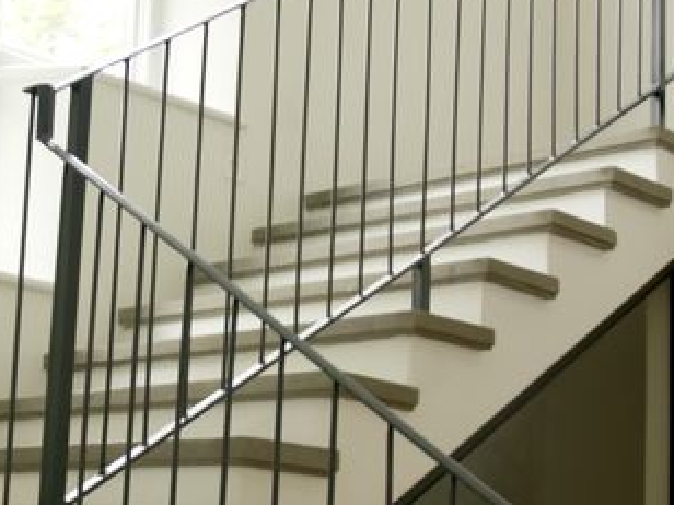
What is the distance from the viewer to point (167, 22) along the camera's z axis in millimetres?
5868

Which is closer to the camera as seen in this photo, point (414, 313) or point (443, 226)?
point (414, 313)

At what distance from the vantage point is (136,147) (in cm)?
527

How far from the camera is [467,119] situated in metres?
6.63

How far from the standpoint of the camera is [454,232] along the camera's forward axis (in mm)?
4344

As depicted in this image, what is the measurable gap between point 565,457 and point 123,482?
7.04ft

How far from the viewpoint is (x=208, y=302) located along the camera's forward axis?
4.97 m

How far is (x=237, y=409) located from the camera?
3.88 meters

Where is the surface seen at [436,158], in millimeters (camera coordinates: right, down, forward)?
(365, -349, 6263)

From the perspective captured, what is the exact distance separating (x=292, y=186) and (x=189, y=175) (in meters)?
0.52

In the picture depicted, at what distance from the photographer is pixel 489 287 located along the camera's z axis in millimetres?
4212

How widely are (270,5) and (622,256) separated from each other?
5.73 feet

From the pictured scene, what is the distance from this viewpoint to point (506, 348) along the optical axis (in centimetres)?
423

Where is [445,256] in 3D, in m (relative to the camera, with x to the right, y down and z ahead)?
(0.29, 0.01, 4.62)

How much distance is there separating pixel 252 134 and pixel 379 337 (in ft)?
5.82

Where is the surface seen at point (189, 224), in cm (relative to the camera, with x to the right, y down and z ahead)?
(-48, -9, 535)

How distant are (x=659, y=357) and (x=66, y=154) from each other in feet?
7.54

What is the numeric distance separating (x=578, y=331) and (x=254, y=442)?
4.23ft

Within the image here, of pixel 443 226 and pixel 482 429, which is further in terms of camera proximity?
pixel 443 226

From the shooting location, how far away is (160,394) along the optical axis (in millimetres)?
4159
